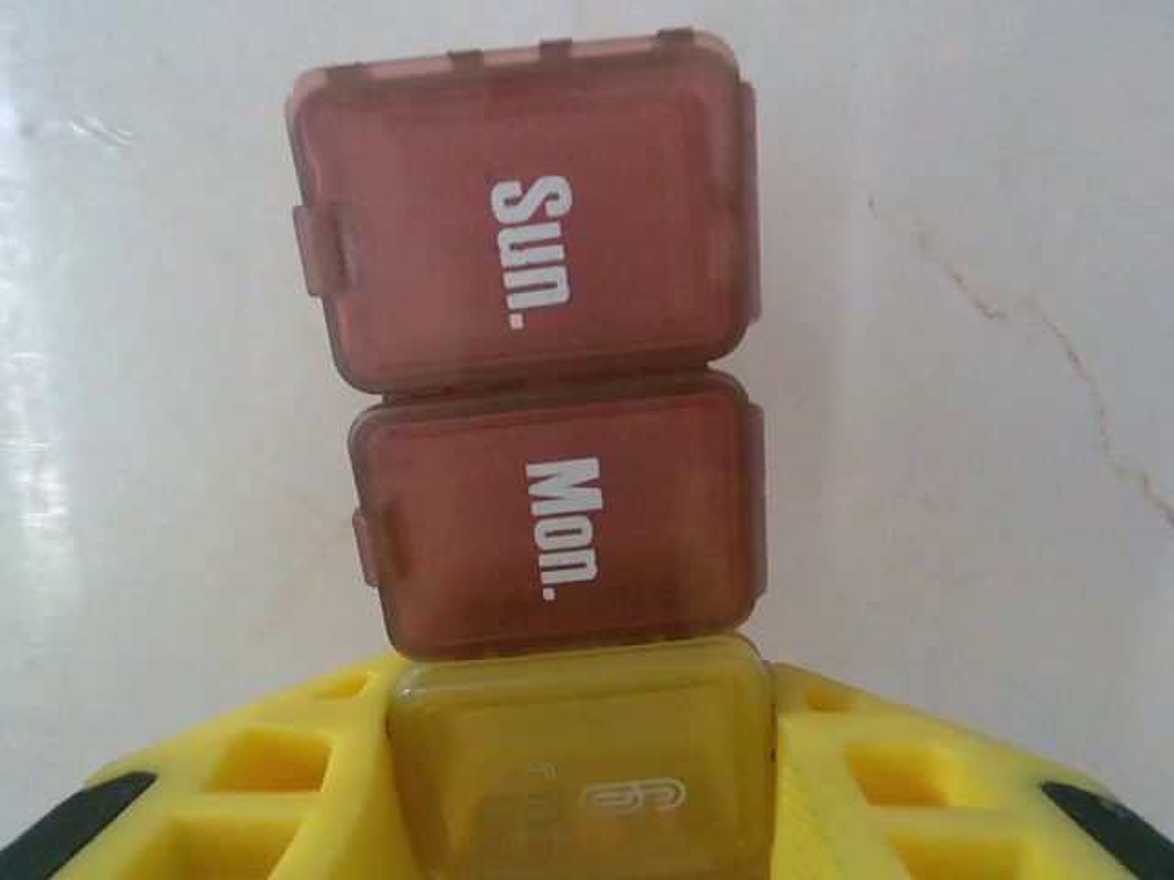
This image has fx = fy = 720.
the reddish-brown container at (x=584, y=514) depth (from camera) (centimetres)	7.0
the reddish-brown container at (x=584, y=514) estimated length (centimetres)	4.0
